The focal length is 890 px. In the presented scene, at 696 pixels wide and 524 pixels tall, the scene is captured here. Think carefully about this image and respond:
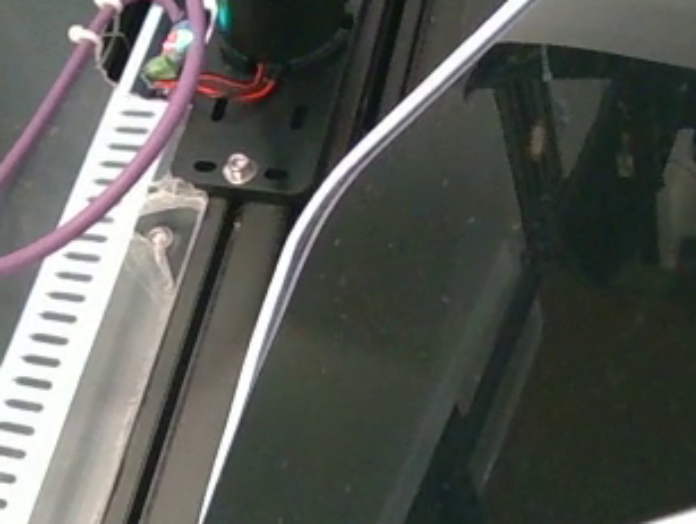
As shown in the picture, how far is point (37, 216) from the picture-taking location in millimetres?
430

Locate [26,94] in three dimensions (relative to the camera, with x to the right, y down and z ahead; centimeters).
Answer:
(-17.5, -9.1, 47.5)

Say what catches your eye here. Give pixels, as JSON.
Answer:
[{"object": "phone screen", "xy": [613, 368]}]

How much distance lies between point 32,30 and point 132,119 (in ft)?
0.327

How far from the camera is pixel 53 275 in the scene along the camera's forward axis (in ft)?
1.345

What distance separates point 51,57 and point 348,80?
169 millimetres

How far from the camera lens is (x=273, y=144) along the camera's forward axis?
0.429m

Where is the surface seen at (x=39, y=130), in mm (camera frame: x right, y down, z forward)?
(-161, -69, 457)

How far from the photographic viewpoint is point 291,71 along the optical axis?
17.44 inches

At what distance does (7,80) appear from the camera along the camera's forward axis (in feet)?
1.580

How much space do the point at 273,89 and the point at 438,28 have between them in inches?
3.77

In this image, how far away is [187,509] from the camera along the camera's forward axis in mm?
348

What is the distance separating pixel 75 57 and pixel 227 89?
10.1 centimetres

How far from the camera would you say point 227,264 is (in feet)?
1.338

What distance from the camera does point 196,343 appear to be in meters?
0.388
